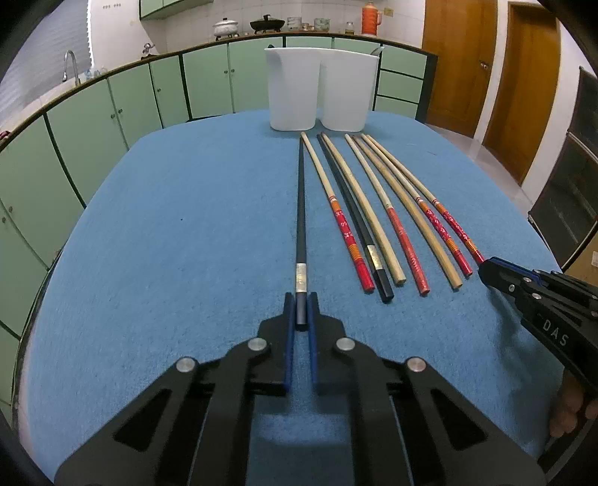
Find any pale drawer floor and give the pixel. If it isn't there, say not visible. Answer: not visible
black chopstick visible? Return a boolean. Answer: True
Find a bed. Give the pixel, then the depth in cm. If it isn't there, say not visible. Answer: not visible
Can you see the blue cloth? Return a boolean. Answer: True
